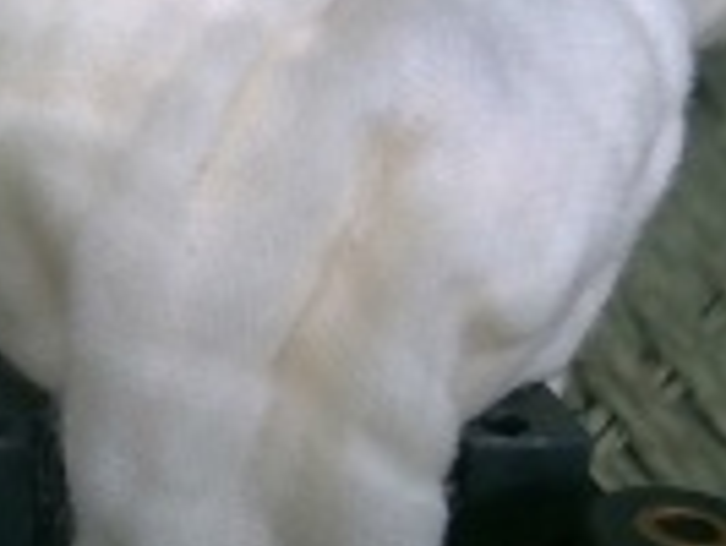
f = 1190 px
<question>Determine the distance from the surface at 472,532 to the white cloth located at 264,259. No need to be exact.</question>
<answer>24 mm</answer>
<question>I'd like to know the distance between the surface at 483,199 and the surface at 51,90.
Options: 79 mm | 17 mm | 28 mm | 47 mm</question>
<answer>28 mm</answer>
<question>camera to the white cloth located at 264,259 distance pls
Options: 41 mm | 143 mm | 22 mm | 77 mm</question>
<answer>77 mm</answer>
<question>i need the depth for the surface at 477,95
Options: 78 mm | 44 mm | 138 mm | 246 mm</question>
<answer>78 mm</answer>
